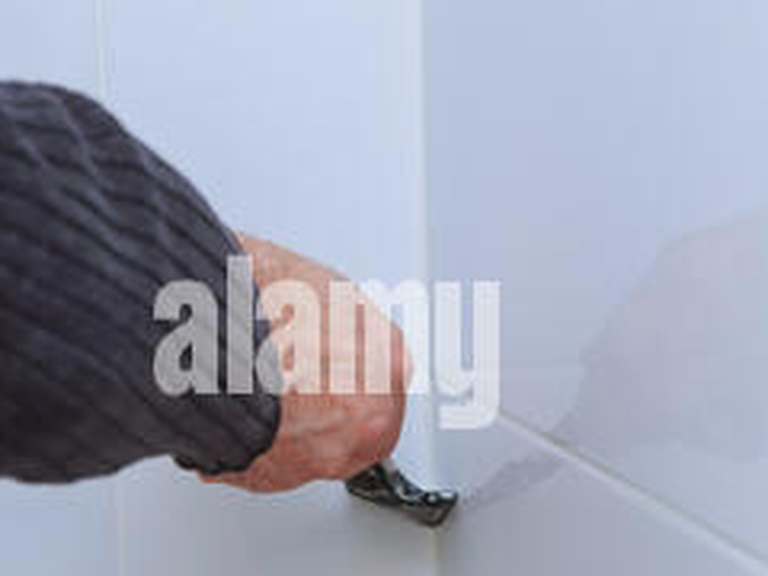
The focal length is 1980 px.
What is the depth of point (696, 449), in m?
0.690
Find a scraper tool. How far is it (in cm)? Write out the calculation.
Position in the image: (401, 494)
Endpoints: (353, 478), (449, 513)
Size in pixels = √((449 - 353)² + (513 - 478)²) = 102 px
Actual size ≈ 4.8 cm
Distance from the camera = focal length × actual size / size in pixels = 1980 × 4.8 / 102 = 93.2 cm
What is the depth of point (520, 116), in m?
0.828
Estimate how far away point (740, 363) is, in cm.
65.8
